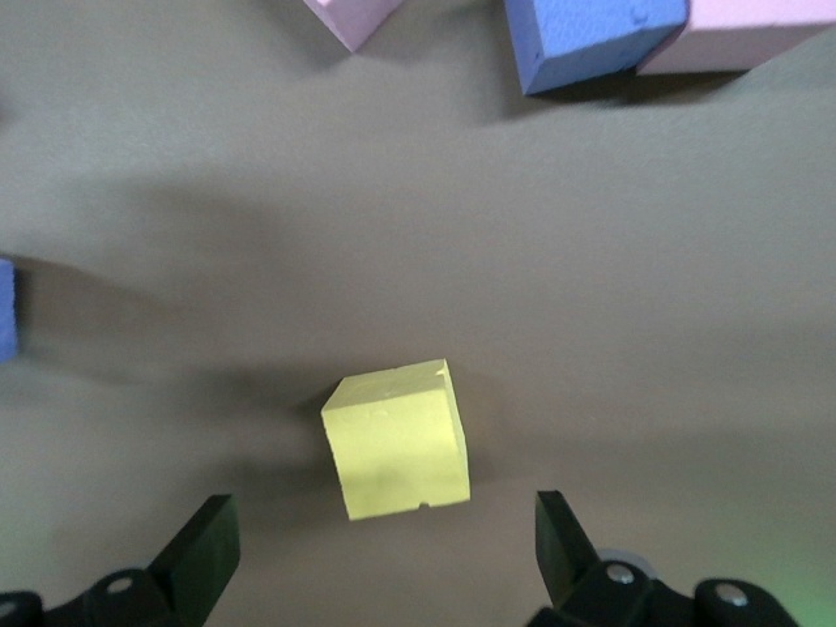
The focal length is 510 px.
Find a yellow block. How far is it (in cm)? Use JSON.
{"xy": [397, 438], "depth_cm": 23.8}
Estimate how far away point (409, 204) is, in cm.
28.2
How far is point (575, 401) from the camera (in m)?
0.291
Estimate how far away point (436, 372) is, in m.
0.265
